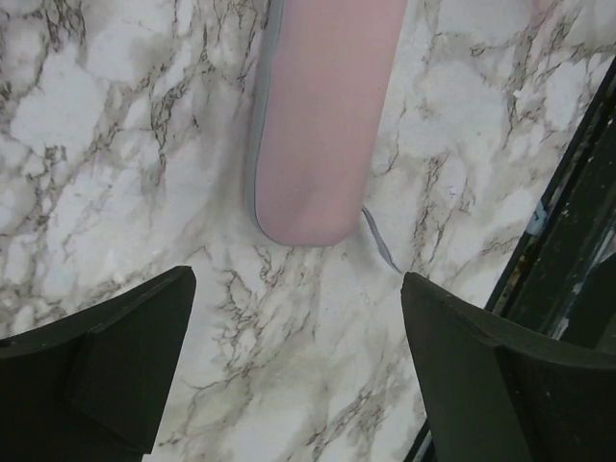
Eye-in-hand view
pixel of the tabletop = (115, 144)
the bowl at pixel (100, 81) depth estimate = Bowl not found
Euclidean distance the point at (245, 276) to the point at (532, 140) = 26.4 centimetres
